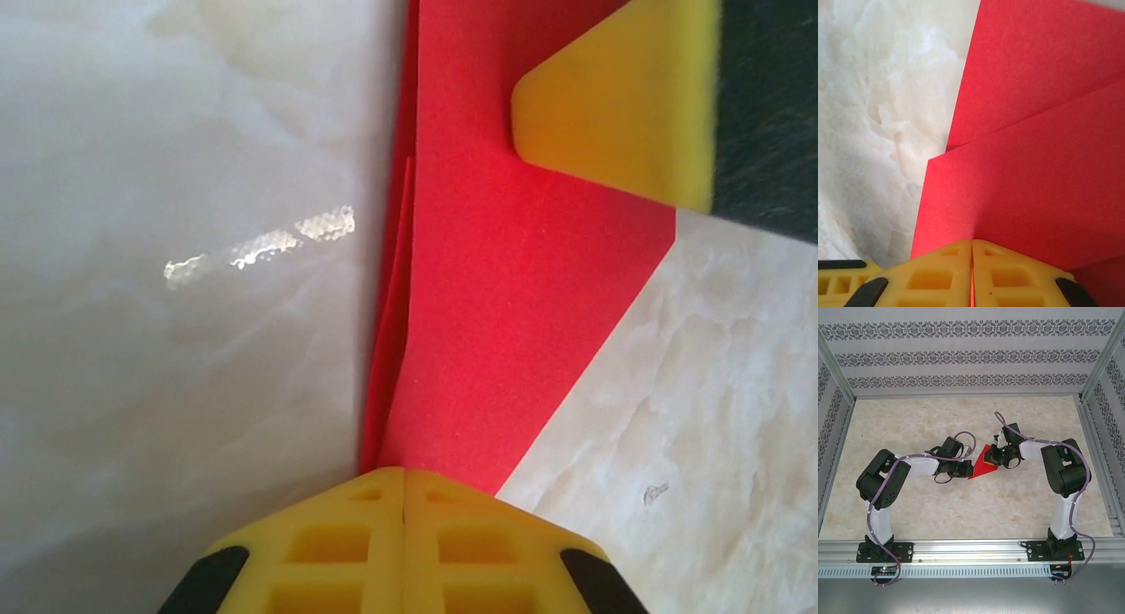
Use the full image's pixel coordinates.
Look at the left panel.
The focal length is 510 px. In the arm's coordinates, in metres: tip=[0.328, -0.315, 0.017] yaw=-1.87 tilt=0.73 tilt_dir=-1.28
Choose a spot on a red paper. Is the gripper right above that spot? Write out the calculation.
Red paper: at (511, 295)
Where the gripper would land: (396, 490)
Offset right in the image ≈ 0.028 m
Offset up in the image ≈ 0.037 m
Image right, in the arm's axes = (cos(yaw), sin(yaw)) = (cos(-1.87), sin(-1.87)) = (-0.295, -0.956)
Image up, in the arm's axes = (-sin(yaw), cos(yaw)) = (0.956, -0.295)
Move = offset right · image right + offset up · image up = 0.028 · (-0.295, -0.956) + 0.037 · (0.956, -0.295) = (0.027, -0.038) m
Goal = tip + move = (0.328, -0.315) + (0.027, -0.038) = (0.355, -0.353) m
Length of the move = √(0.027² + (-0.038)²) = 0.047 m
Lined up (within 0.02 m)? 0.047 ≥ 0.02, so no
